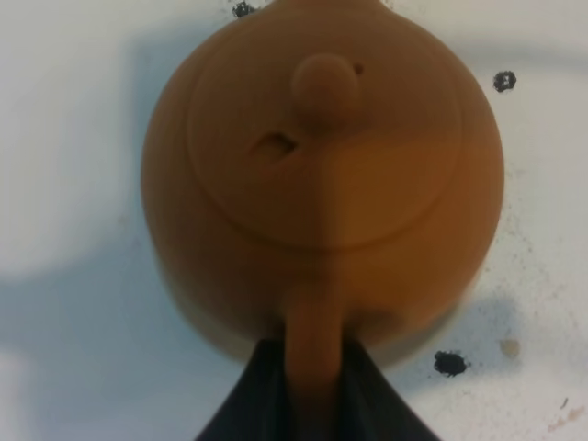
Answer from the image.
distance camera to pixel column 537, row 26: 19.2 centimeters.
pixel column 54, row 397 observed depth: 19.1 centimeters.
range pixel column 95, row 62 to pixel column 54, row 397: 11.8 centimeters.
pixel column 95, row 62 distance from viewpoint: 20.5 centimeters.
